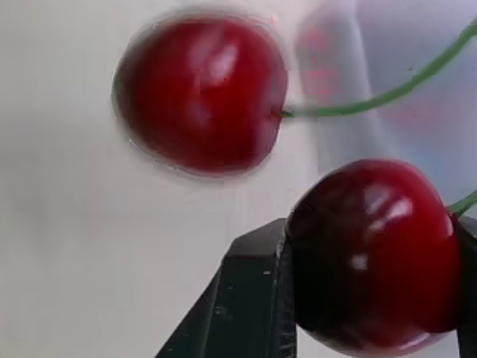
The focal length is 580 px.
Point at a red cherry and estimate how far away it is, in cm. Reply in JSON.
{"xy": [371, 232], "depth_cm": 8.4}
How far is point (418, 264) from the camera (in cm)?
8.3
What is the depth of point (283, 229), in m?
0.093
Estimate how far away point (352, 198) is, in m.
0.087
